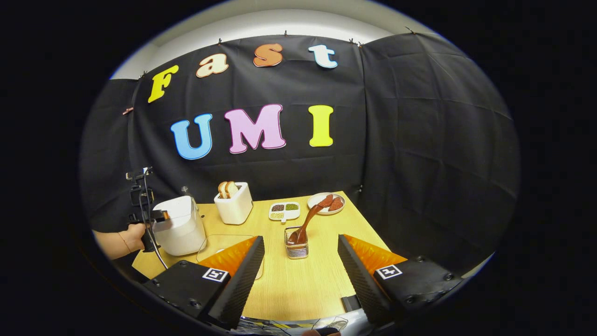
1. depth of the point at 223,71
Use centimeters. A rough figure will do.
68
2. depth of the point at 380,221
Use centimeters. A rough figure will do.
93
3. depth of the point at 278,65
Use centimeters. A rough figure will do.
75
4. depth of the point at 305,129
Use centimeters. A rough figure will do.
90
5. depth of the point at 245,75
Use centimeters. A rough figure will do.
72
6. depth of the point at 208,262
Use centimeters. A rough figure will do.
8
